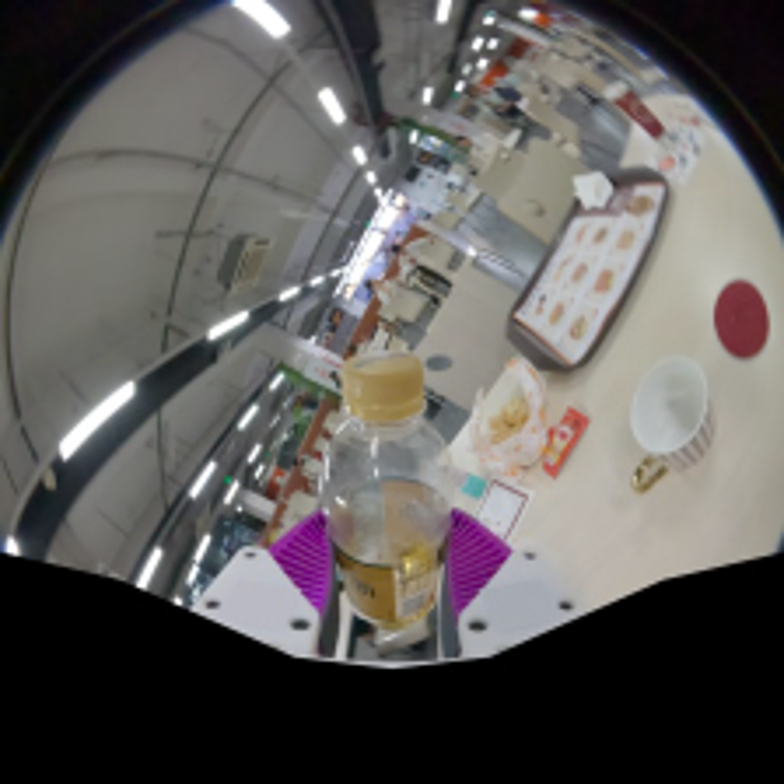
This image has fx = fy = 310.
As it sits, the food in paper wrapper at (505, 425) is 5.8 centimetres tall.
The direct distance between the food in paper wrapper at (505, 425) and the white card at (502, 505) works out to 11.4 centimetres.
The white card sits 37.9 centimetres from the camera.
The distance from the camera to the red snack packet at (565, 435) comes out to 32.4 centimetres.
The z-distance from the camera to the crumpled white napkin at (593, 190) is 38.9 centimetres.
